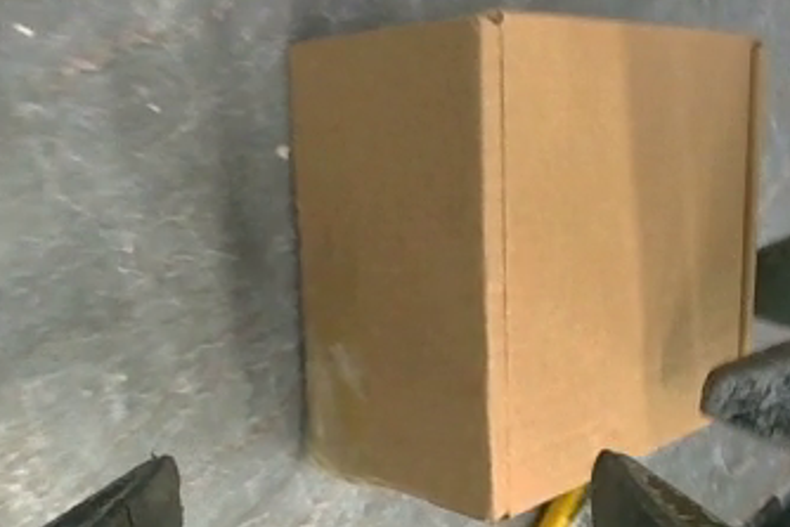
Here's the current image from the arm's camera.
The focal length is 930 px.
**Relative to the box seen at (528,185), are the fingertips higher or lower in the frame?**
Lower.

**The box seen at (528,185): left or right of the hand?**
Right.

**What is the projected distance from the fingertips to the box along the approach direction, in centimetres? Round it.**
6 centimetres.

